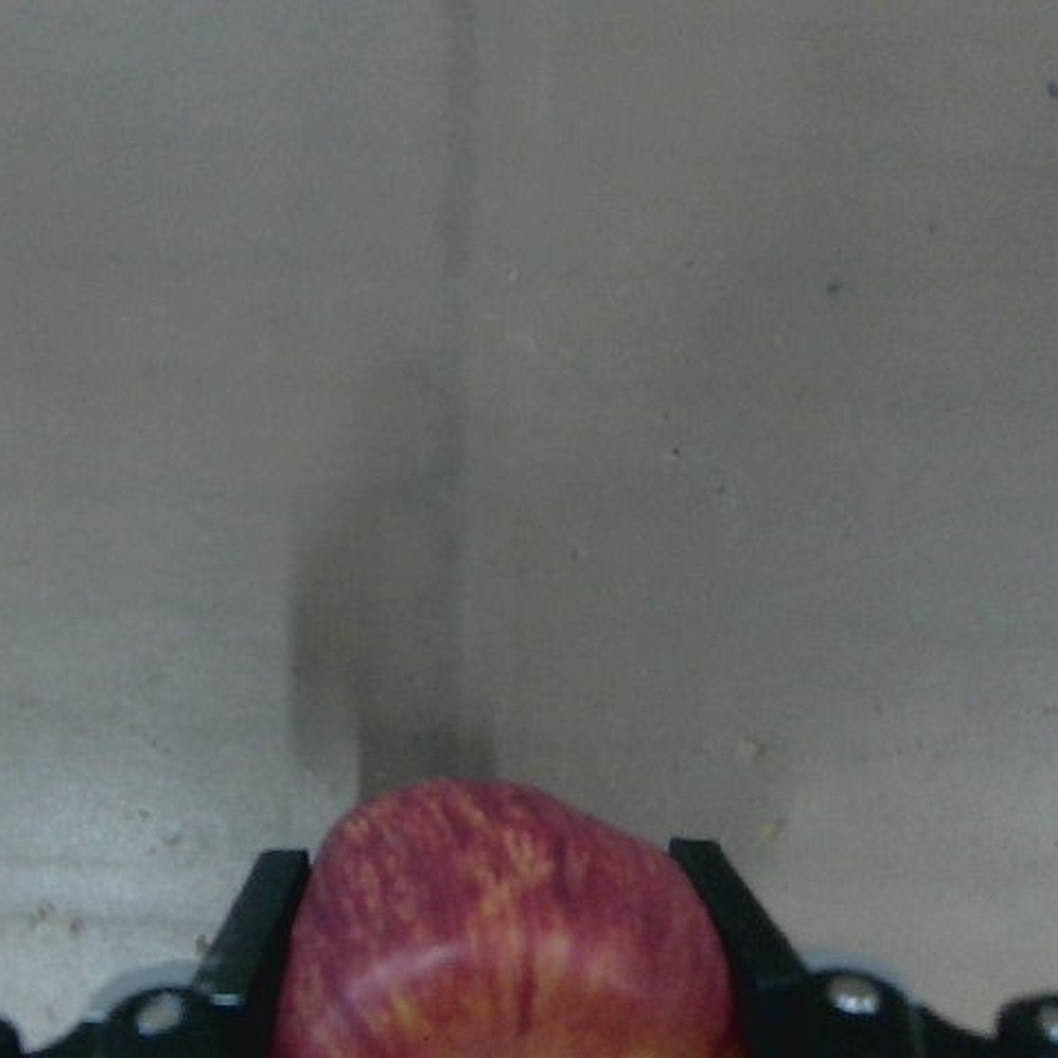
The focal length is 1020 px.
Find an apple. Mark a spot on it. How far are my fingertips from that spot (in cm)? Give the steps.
Where the fingertips would meet: pixel (484, 901), depth ~ 16.0 cm
Apple: pixel (479, 920), depth ~ 11.9 cm
Forward = object depth - fingertip depth = 11.9 - 16.0 = -4.1 cm
Right of the fingertips ~ -0.4 cm
Down from the fingertips ~ -1.3 cm
Distance = sqrt(forward**2 + right**2 + down**2) = sqrt((-4.1)**2 + (-0.4)**2 + (-1.3)**2) = 4.3 cm
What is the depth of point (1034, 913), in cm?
17.5
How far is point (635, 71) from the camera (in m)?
0.167
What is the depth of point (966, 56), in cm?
16.6
